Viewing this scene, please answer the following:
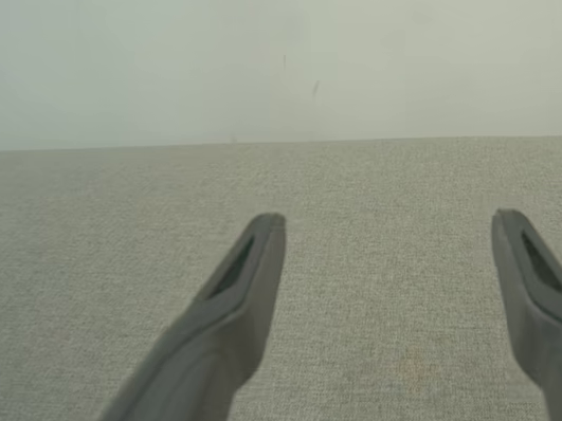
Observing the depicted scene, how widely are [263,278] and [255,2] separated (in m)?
0.575

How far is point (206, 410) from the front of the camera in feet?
0.247

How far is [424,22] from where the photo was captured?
57.1 cm

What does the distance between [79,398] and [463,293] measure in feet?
0.616

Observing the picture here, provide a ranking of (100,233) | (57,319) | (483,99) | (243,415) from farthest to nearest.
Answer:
(483,99)
(100,233)
(57,319)
(243,415)

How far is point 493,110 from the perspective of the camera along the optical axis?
23.46 inches

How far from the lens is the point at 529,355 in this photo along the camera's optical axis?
8.0cm

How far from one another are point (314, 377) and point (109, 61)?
57.7cm

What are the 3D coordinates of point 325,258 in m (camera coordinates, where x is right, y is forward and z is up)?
(0.026, 0.307, -0.028)

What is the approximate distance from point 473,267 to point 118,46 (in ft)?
1.840

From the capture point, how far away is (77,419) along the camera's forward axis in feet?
0.815

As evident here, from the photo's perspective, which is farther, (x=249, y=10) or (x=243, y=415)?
(x=249, y=10)

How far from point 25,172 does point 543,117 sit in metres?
0.543

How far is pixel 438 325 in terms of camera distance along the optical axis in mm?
244

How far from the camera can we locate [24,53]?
0.726m

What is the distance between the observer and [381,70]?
24.04 inches

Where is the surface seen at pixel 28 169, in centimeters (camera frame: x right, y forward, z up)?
(-21.1, 49.9, 3.5)

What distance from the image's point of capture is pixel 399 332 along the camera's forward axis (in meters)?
0.247

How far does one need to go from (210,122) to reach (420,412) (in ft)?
1.822

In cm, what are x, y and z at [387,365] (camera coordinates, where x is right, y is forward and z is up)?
(4.8, 23.3, -7.2)

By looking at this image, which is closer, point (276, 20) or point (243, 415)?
point (243, 415)

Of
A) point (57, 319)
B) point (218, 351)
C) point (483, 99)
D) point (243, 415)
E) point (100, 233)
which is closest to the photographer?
point (218, 351)

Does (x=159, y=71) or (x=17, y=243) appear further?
(x=159, y=71)
